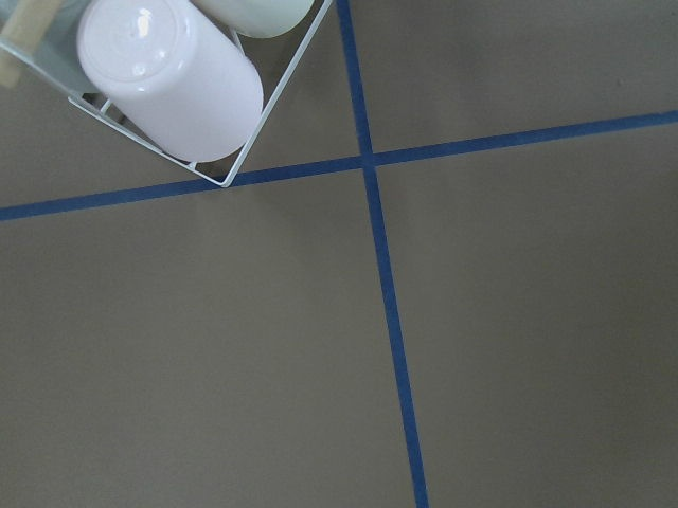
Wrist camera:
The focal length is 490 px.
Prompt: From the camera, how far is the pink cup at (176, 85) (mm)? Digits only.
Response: 225

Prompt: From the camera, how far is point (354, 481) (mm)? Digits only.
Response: 381

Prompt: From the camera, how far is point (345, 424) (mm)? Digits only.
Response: 381

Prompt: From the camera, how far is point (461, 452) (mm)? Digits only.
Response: 382

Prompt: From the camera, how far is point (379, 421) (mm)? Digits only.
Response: 381

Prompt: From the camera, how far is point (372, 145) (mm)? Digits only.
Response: 382

